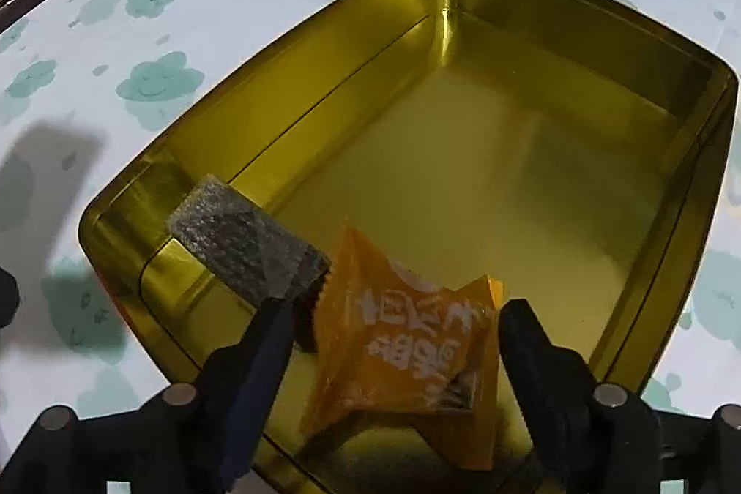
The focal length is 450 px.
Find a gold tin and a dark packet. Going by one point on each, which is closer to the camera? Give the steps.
Gold tin: pixel (549, 150), depth ~ 20.1 cm
Dark packet: pixel (249, 241), depth ~ 13.9 cm
Compare the depths: 13.9 < 20.1
Answer: dark packet
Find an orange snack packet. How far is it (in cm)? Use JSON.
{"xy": [403, 355], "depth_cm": 12.0}
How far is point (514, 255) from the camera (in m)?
0.173
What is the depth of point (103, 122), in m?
0.231
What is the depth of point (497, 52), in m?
0.238
